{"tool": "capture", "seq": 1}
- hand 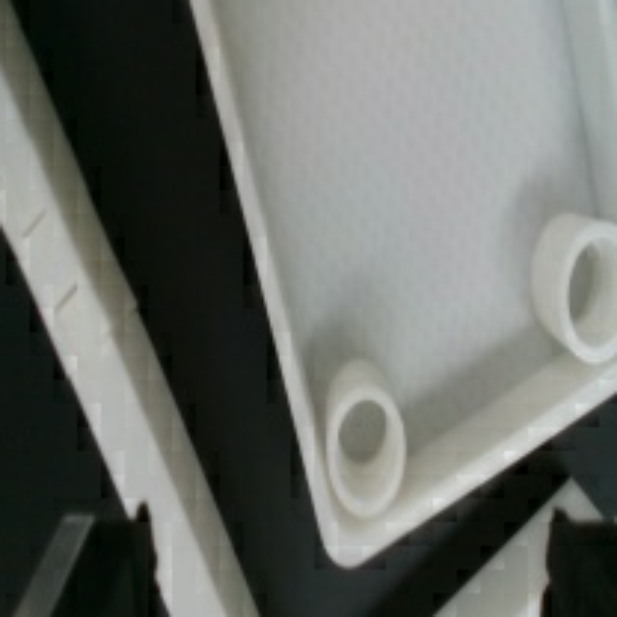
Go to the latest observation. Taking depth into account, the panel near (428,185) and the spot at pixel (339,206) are 4.1 cm apart.
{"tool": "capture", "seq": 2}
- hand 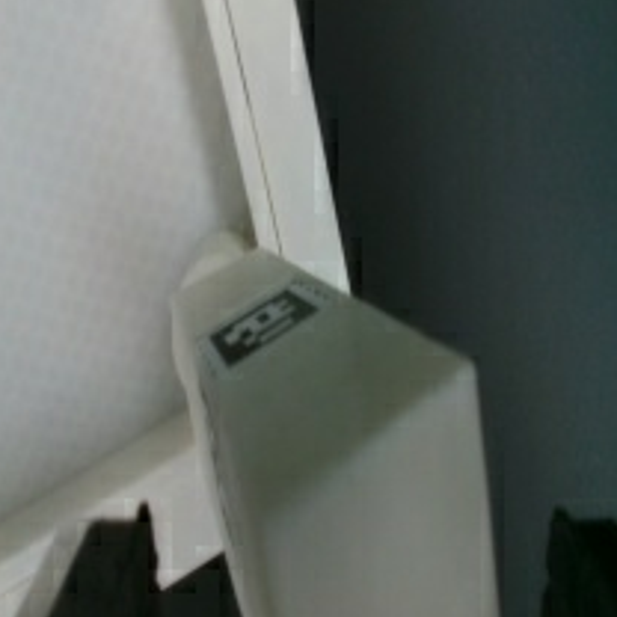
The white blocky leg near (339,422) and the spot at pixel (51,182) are 15.4 cm apart.
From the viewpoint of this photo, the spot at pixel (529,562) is 23.0 cm away.
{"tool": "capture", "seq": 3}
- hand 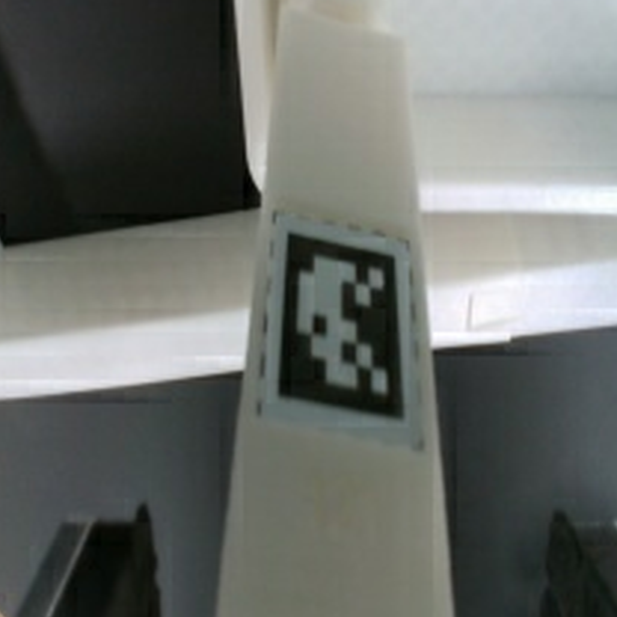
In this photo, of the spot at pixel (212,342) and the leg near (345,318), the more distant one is the spot at pixel (212,342).
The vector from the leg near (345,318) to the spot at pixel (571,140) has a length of 11.3 cm.
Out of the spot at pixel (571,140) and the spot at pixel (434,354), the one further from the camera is the spot at pixel (434,354).
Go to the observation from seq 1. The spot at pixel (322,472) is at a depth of 19.5 cm.
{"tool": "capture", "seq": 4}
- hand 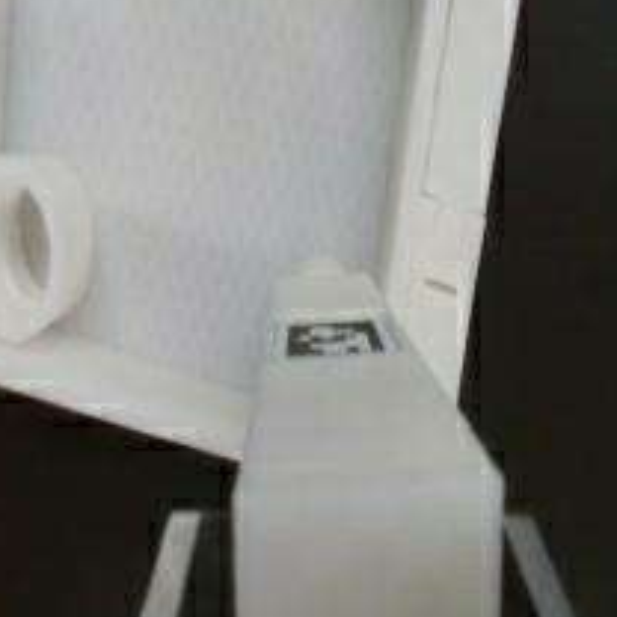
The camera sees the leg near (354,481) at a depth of 6.0 cm.
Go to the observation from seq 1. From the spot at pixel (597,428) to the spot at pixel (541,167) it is 7.9 cm.
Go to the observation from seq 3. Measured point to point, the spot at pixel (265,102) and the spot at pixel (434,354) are 12.6 cm apart.
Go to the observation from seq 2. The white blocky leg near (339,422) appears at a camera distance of 7.0 cm.
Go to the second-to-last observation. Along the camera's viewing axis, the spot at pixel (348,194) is 9.2 cm out.
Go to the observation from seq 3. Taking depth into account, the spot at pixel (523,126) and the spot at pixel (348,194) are 9.2 cm apart.
